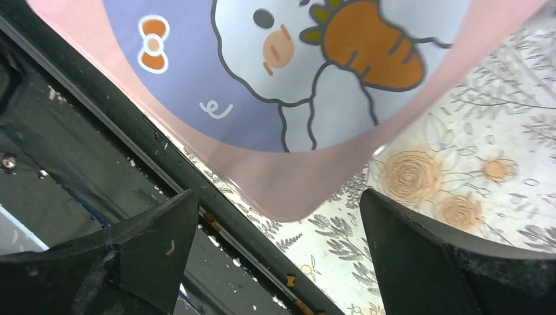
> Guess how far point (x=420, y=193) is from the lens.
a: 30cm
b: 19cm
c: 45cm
b
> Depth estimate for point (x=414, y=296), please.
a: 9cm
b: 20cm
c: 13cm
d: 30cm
a
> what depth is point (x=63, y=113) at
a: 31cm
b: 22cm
b
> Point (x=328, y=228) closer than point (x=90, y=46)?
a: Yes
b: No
b
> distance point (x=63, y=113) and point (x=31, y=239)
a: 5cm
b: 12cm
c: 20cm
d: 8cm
b
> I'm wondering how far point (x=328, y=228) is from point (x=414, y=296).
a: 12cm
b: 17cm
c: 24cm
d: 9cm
a
